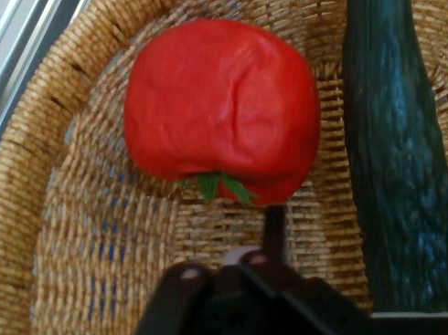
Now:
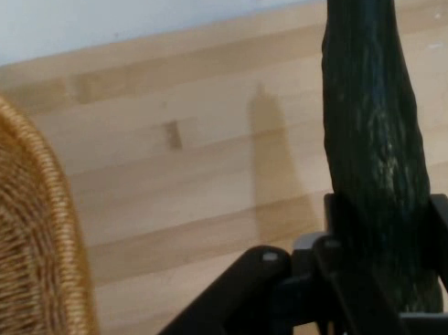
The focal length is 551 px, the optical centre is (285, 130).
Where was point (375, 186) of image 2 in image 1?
moved
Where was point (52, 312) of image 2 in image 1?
out of view
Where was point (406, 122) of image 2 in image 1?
moved
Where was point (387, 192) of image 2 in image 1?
moved
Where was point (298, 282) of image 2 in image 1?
moved
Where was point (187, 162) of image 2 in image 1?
out of view
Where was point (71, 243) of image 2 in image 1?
out of view
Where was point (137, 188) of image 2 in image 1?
out of view
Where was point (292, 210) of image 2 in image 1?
out of view
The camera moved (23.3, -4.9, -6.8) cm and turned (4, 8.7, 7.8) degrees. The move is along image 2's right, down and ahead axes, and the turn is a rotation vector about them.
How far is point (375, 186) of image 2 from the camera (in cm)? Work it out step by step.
In image 1: it moved, so can't triangulate
Estimated depth ≈ 16.5 cm
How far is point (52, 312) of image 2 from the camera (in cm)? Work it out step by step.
In image 1: out of view, so can't triangulate
Estimated depth ≈ 29.4 cm
